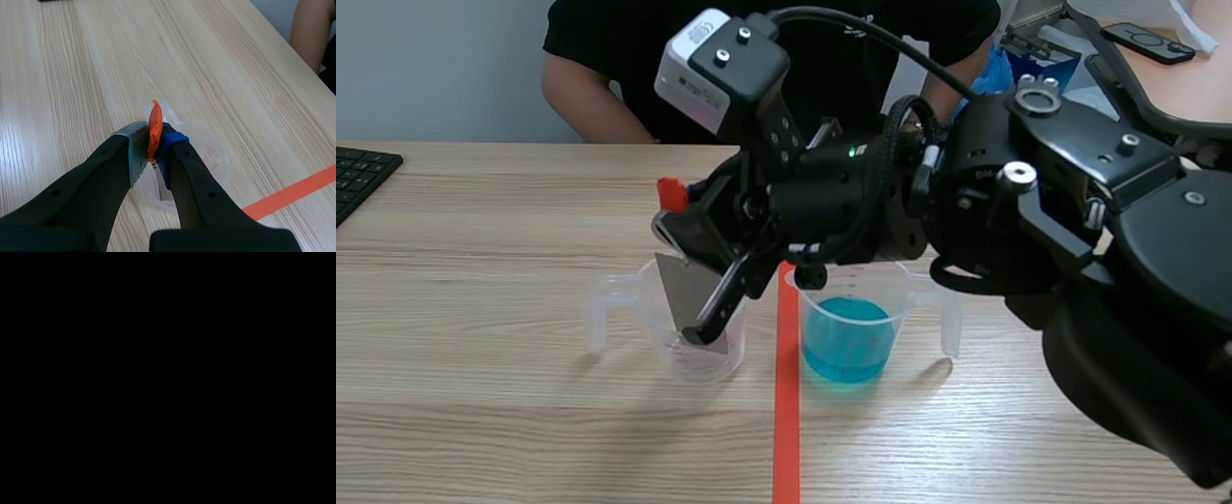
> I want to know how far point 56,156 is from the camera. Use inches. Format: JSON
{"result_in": 11.1}
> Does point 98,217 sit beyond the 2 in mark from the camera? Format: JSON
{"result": true}
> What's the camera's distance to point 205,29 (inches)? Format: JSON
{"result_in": 17.0}
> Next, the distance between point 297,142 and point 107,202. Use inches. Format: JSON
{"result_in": 13.1}
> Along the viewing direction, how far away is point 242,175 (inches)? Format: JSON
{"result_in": 11.5}
